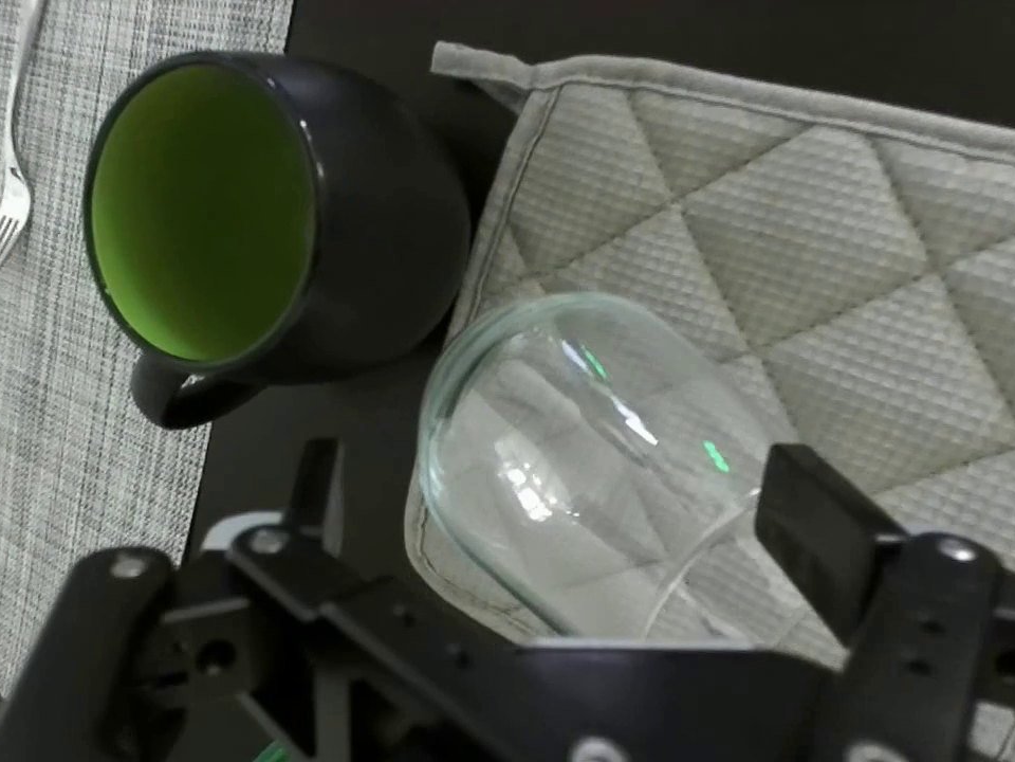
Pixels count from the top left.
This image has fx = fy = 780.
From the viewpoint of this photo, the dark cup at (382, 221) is 0.214 m away.
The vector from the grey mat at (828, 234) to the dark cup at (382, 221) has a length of 0.134 m.
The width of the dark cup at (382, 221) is 0.115 m.
